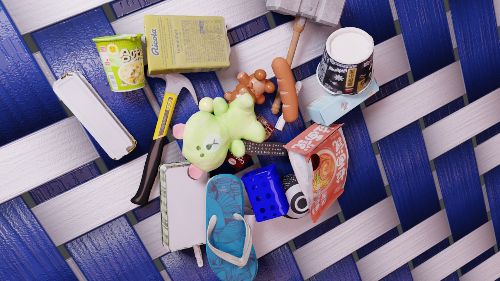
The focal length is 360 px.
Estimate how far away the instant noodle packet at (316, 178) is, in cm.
92.1
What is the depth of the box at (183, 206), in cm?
84.5
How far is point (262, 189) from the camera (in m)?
0.83
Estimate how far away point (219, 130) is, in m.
0.75
